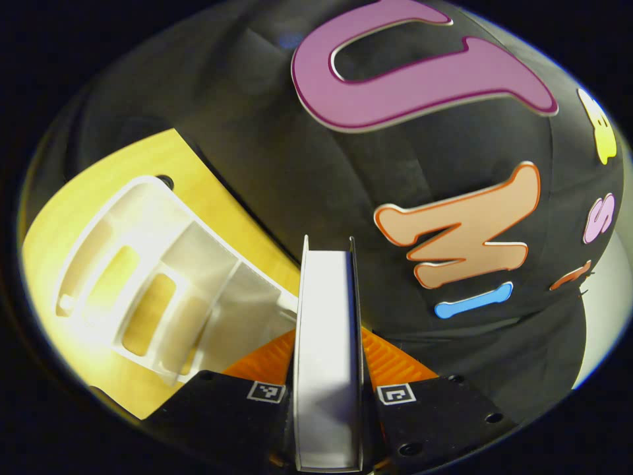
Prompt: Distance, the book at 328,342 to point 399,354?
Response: 4.0 centimetres

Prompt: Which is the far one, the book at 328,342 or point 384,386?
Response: the book at 328,342

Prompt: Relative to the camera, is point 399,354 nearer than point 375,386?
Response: nope

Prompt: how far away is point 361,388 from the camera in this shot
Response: 7.0 centimetres

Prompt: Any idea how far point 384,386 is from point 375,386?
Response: 0.7 centimetres

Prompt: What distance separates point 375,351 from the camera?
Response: 9.7 centimetres

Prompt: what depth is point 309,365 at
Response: 8.8 centimetres

